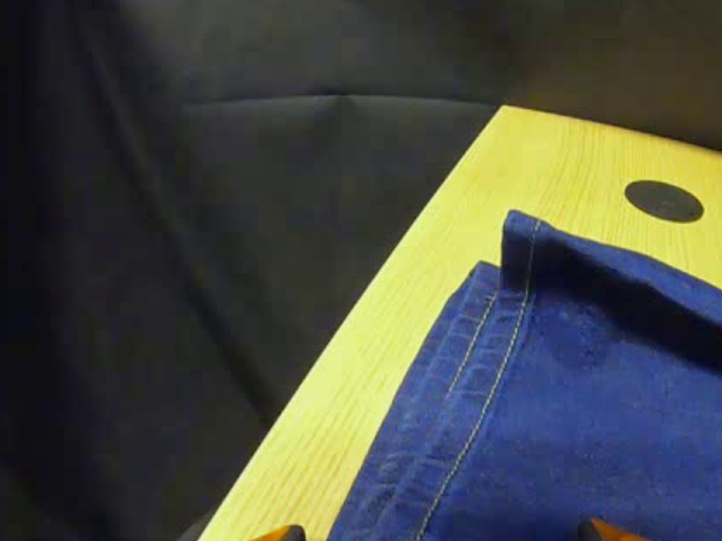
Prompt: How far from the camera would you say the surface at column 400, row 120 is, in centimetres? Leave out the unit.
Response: 48.1

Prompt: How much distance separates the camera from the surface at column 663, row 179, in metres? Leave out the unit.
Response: 0.359

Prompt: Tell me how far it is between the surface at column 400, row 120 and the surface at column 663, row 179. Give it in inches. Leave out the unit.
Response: 9.2

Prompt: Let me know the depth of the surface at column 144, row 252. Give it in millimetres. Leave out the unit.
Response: 545

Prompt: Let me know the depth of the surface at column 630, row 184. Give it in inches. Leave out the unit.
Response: 13.8

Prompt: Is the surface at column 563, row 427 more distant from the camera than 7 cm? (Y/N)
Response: Y

